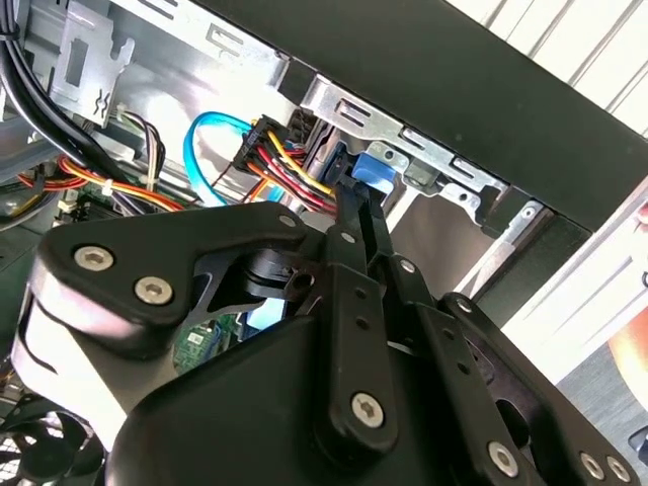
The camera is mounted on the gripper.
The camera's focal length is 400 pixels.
The offset in depth of the point at column 203, row 97 relative to the point at column 367, row 313 is 20.8cm.
The point at column 523, row 18 is farther from the camera than the point at column 633, row 155 by 13.4cm.
From the lens, the point at column 49, row 56 is about 27.2cm away.
